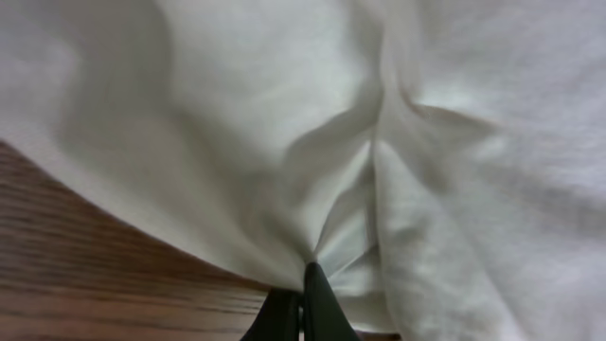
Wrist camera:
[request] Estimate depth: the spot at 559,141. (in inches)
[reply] approx. 5.0 inches
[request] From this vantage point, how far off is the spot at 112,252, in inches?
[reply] approx. 3.3 inches
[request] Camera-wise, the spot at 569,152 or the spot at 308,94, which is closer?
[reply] the spot at 308,94
